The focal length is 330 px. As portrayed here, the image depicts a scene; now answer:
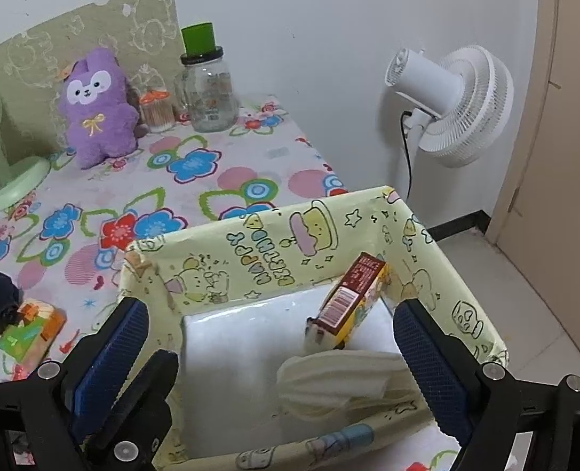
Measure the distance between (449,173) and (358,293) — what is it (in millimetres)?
956

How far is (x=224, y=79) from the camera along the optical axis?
491 mm

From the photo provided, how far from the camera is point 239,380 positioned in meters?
0.227

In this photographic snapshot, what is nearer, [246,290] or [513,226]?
[246,290]

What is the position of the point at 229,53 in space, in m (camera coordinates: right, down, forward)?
(-0.117, -0.364, 0.578)

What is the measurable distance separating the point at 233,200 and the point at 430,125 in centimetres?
49.2

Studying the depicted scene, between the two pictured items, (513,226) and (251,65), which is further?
(513,226)

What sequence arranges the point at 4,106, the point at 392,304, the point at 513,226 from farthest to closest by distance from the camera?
the point at 513,226
the point at 4,106
the point at 392,304

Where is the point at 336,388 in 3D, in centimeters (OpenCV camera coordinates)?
(2.2, 6.9, 13.6)

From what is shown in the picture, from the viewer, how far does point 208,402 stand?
214mm

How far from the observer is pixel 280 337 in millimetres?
251

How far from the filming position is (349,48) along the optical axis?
2.093ft

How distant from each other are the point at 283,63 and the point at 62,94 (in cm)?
45.3

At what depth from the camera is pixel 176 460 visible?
0.147m

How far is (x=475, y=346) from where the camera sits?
150mm

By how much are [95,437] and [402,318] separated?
10.3cm

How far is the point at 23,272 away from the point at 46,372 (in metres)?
0.380

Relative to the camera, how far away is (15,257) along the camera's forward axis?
342mm

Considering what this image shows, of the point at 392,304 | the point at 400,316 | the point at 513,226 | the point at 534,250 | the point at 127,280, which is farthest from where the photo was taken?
the point at 513,226

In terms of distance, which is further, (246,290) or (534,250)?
(534,250)

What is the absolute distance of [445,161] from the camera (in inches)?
25.16

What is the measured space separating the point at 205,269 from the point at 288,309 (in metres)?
0.079

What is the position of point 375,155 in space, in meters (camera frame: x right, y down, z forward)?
(0.234, -0.215, 0.857)
